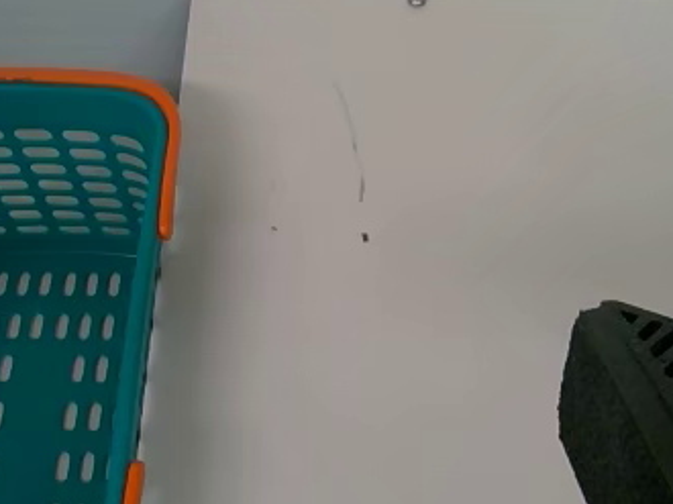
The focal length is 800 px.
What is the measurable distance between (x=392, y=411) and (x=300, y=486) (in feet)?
0.216

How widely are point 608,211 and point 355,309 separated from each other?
0.580ft

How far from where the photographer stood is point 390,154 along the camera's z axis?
527 millimetres

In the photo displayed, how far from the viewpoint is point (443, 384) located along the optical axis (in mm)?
455

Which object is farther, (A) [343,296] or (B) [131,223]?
(B) [131,223]

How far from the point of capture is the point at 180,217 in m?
0.504

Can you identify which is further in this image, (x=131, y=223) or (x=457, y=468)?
(x=131, y=223)

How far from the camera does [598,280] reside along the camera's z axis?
0.487m

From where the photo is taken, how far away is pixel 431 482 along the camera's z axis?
0.430 meters

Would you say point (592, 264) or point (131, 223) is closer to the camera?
point (592, 264)

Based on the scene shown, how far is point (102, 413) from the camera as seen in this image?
22.88 inches

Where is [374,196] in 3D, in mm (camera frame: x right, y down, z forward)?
(24, -35, 512)

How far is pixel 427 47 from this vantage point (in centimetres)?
56.9

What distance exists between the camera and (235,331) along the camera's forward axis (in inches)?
18.45

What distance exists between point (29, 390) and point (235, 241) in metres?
0.221

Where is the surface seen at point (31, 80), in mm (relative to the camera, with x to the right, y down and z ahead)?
(-193, -108, 501)

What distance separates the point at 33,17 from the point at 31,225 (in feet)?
0.542

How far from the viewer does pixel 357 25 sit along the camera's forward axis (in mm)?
578

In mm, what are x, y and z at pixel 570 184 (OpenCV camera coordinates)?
(152, -44, 518)

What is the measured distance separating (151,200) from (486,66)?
0.869 ft

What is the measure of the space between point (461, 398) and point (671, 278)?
155mm
